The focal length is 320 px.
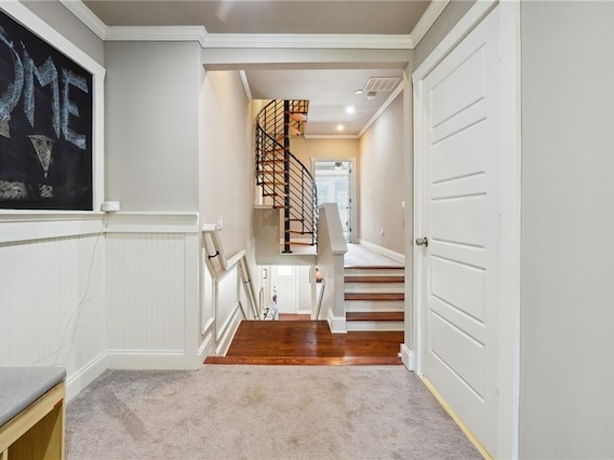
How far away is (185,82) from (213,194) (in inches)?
35.9

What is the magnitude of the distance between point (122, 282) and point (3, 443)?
1.39 meters

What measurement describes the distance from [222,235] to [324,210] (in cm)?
154

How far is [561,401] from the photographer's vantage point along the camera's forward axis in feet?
3.56

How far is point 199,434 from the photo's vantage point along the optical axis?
5.46 ft

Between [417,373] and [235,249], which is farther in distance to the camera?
[235,249]

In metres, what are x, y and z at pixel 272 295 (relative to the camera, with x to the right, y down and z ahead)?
(-0.98, 1.90, 9.38)

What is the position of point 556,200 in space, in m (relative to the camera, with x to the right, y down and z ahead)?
(0.89, -0.11, 1.10)

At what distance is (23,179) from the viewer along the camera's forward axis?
1.67 meters

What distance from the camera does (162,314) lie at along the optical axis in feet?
7.75

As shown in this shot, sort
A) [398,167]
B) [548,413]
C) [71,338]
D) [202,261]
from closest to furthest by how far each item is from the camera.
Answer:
[548,413] < [71,338] < [202,261] < [398,167]

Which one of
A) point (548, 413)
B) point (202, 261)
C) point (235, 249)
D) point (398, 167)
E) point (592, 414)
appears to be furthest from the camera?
point (398, 167)

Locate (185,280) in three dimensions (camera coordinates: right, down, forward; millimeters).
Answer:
(-873, 362, 2348)

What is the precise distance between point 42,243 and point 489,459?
8.24 ft

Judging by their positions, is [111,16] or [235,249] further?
[235,249]

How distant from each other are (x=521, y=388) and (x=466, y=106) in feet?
4.44

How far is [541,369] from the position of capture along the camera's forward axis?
1.17m

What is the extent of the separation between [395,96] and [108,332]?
4736 mm

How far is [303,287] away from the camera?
985cm

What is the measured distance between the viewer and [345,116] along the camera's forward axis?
6110mm

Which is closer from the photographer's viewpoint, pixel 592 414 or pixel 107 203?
pixel 592 414

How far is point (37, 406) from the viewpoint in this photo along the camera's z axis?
46.6 inches

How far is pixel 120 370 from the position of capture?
235 cm
